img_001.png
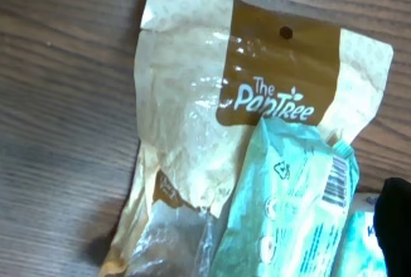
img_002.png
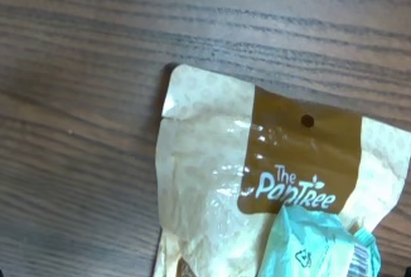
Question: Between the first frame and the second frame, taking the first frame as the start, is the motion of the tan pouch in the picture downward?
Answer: Yes.

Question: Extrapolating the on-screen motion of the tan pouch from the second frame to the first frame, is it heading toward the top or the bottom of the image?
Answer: The top.

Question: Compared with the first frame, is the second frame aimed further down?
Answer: No.

